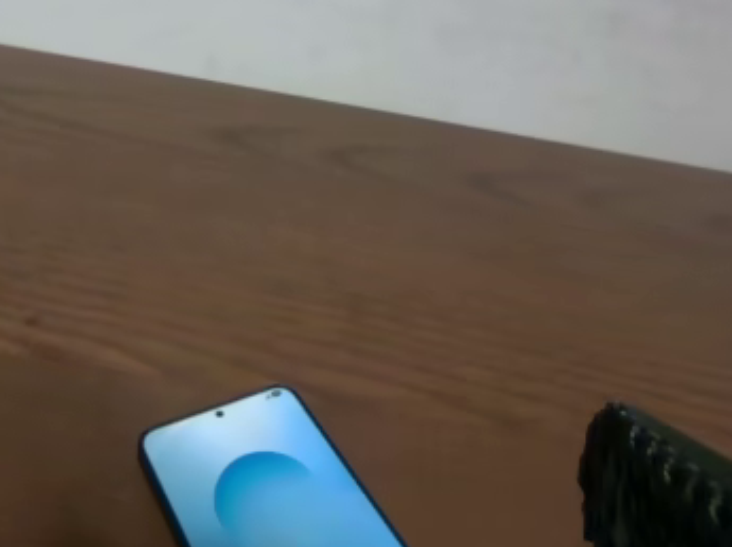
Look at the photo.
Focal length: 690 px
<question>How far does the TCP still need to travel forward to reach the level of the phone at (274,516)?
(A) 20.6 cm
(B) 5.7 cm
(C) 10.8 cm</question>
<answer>C</answer>
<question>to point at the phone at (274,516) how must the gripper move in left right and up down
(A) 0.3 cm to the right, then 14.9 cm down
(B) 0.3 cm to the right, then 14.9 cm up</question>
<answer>A</answer>
